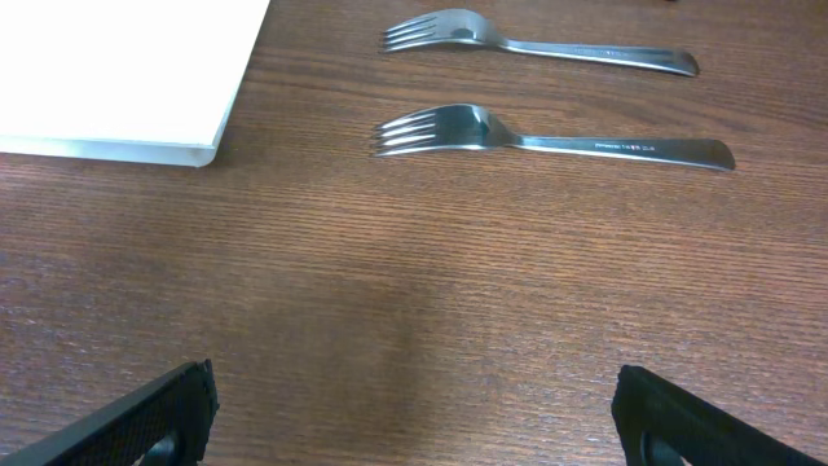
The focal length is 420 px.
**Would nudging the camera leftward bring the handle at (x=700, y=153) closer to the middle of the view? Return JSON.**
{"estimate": "no"}

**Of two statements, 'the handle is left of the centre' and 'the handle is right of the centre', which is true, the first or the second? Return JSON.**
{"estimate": "the second"}

